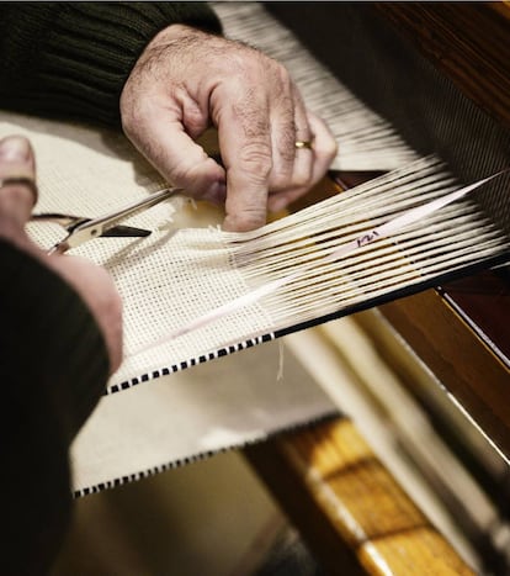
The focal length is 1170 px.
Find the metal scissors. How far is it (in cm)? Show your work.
Location: (101, 223)
Edges: (31, 220), (181, 191)
Span in the image = sqrt((181 - 31)**2 + (220 - 191)**2) = 153 px
True span ~ 8.5 cm
Depth = focal length * true span / span in the image = 1170 * 8.5 / 153 = 65.0 cm
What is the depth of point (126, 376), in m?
0.620
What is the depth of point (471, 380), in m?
0.670
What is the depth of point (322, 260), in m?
0.679
